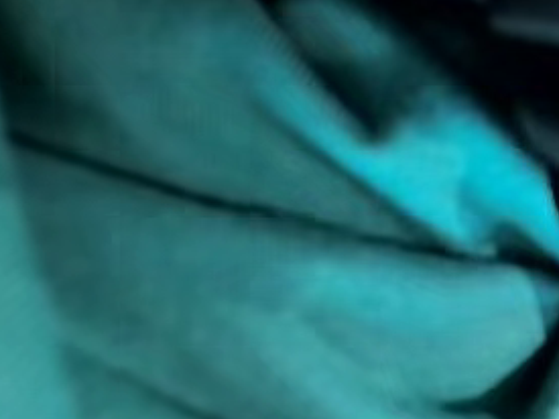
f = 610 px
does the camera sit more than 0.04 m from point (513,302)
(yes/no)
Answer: yes
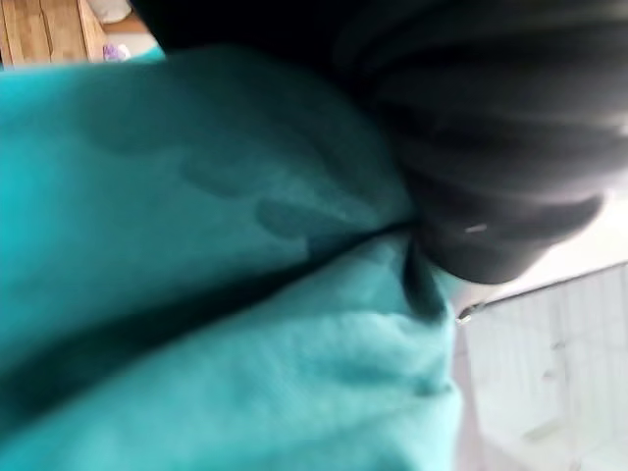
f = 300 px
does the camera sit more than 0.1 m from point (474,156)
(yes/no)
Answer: no
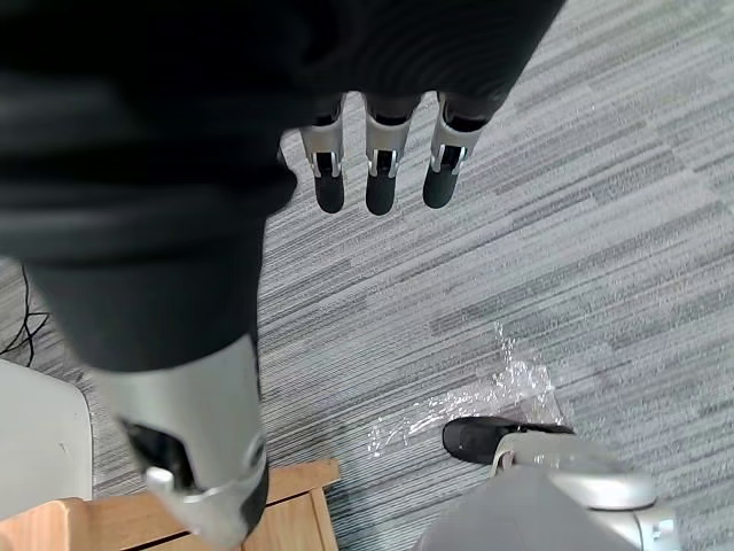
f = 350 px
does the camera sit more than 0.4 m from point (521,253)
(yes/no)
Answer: yes
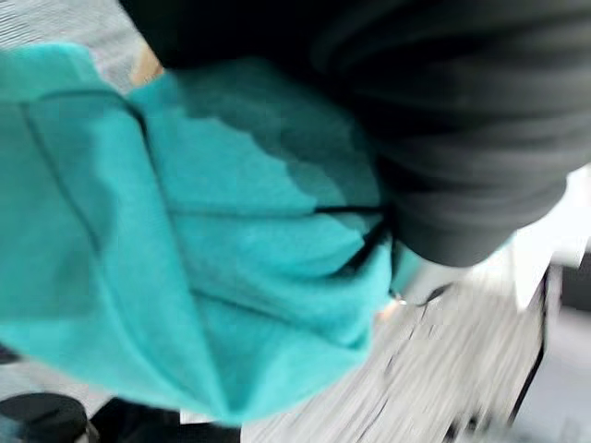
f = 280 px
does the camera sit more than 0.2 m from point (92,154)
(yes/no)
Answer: no
